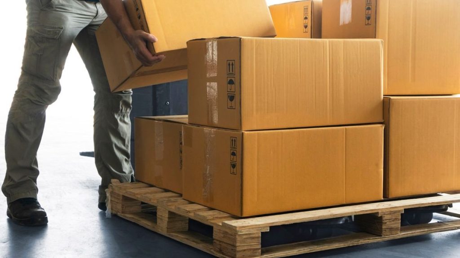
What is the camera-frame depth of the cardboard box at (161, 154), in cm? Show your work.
Edge pixels: (161, 116), (161, 188)
Physical size across the line of sight ≈ 34.8 cm
Size in pixels = 188 - 116 = 72 px
Focal length ≈ 560 px
Depth = focal length * physical size / size in pixels = 560 * 34.8 / 72 = 270.7 cm
